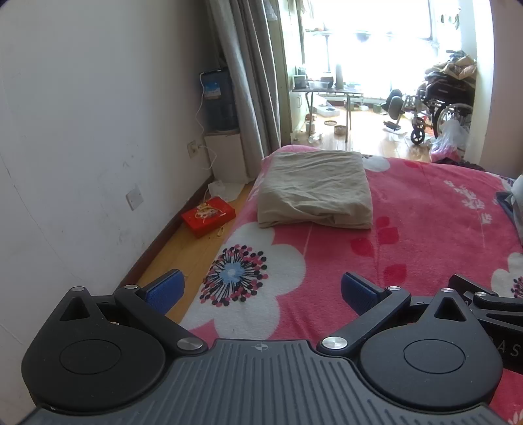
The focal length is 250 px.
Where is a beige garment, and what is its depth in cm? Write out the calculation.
Pixel: (318, 186)
Edges: (260, 188), (369, 189)
Apparent size = √((369 - 260)² + (189 - 188)²) = 109 px
True size ≈ 23.0 cm
Depth = focal length · true size / apparent size = 250 · 23.0 / 109 = 52.8 cm
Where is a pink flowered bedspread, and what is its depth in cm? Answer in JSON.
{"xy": [440, 222], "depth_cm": 41.5}
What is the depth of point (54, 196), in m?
0.612
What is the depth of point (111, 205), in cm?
87.5
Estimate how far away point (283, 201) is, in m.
0.463
